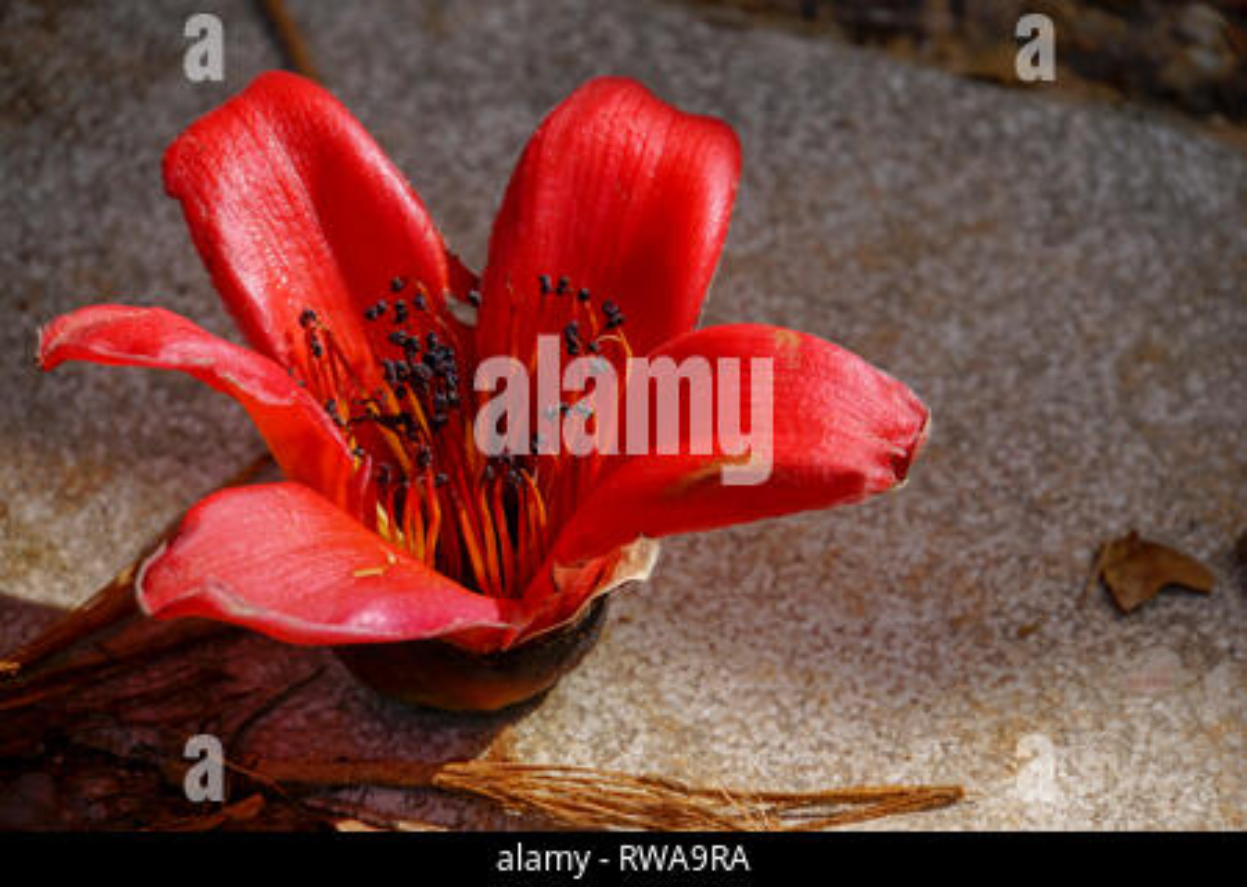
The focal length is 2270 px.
Depth estimate for the red flower, please. I need it in mm. Digits only.
Answer:
279
Depth estimate for the brown debris at (1148, 572), please. I need it in mm. Digits only.
Answer:
324
Depth estimate for the red petal at (810, 444), please. I need it in mm. Digits only.
Answer:
250
Depth estimate for the flower center, please. I need it in mm. Digits only.
Answer:
285
Depth estimate for the spot at (225, 153), please. I need it in mm. Digits only.
Answer:
281
Depth estimate for the spot at (84, 328), please. I need it in mm. Digits only.
Answer:
254
The spot at (1043, 54) is how far from the camera? I need it in mm. Digits only.
Answer:
397
